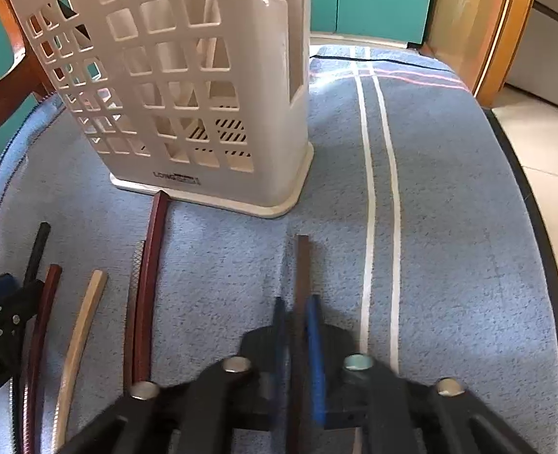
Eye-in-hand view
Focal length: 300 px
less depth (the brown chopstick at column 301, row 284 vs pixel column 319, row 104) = the brown chopstick at column 301, row 284
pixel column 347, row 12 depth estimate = 1105 millimetres
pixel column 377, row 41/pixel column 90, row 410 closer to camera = pixel column 90, row 410
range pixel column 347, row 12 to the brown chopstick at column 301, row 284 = 1441 millimetres
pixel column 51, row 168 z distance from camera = 198 millimetres
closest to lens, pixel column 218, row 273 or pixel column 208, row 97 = pixel column 208, row 97
